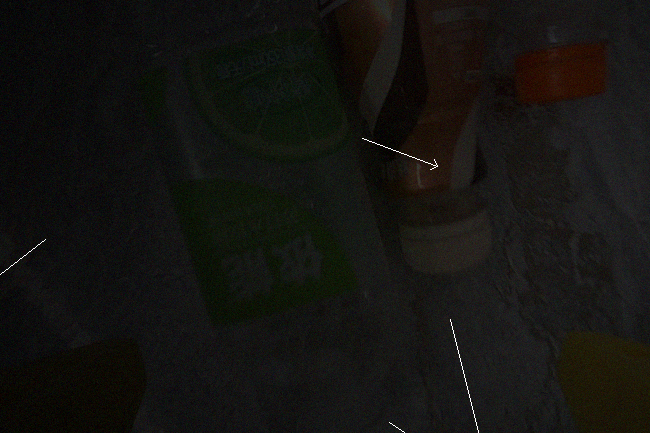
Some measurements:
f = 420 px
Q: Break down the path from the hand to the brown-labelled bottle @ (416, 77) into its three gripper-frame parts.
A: right: 1.9 cm; up: 5.1 cm; forward: 5.6 cm
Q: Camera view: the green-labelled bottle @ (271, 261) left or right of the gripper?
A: left
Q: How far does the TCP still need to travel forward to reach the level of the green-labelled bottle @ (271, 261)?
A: approximately 2.4 cm
